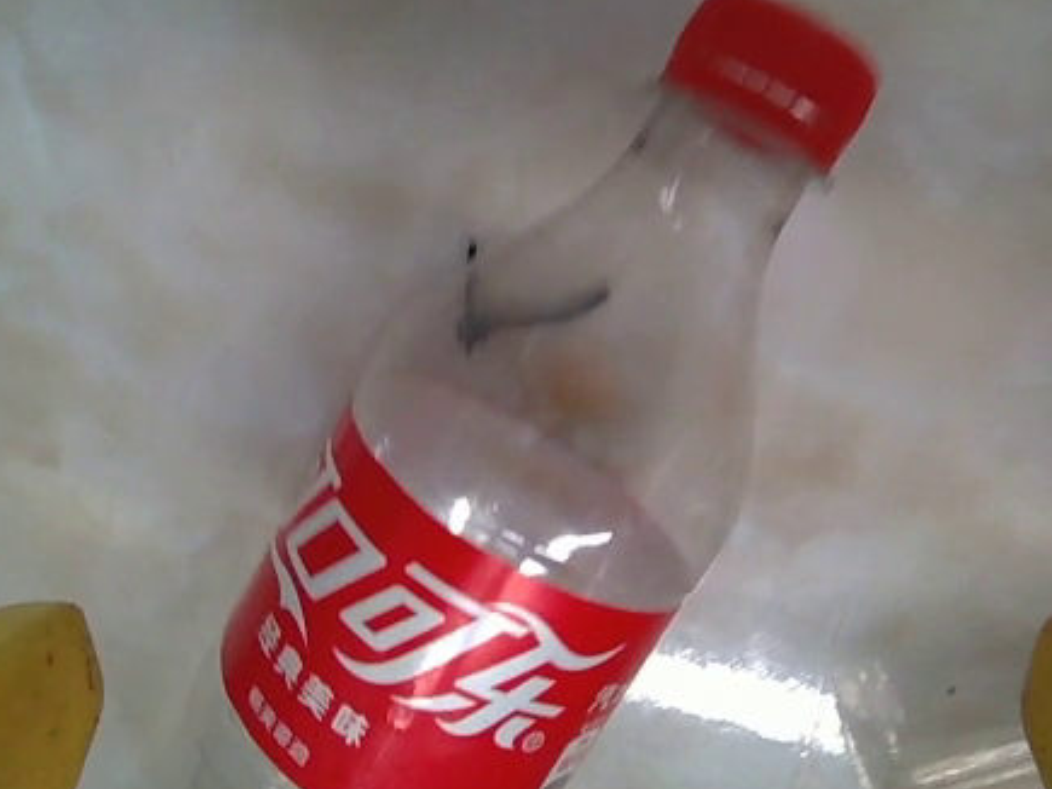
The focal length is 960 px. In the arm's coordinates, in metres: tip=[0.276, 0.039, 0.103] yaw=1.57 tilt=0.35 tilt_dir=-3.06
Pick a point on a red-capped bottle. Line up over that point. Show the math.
Red-capped bottle: at (528, 485)
Going straight down, the gripper lands at: (567, 538)
Gap right in the picture ≈ -0.005 m
Gap up in the picture ≈ 0.006 m
Picture right, in the arm's axes = (cos(yaw), sin(yaw)) = (cos(1.57), sin(1.57)) = (0.001, 1.000)
Picture up, in the arm's axes = (-sin(yaw), cos(yaw)) = (-1.000, 0.001)
Move = gap right × picture right + gap up × picture up = -0.005 × (0.001, 1.000) + 0.006 × (-1.000, 0.001) = (-0.006, -0.005) m
New position = tip + move = (0.276, 0.039) + (-0.006, -0.005) = (0.270, 0.034) m
Length of the move = √((-0.006)² + (-0.005)²) = 0.008 m
Lined up before the move (within 0.02 m)? 0.008 < 0.02, so yes
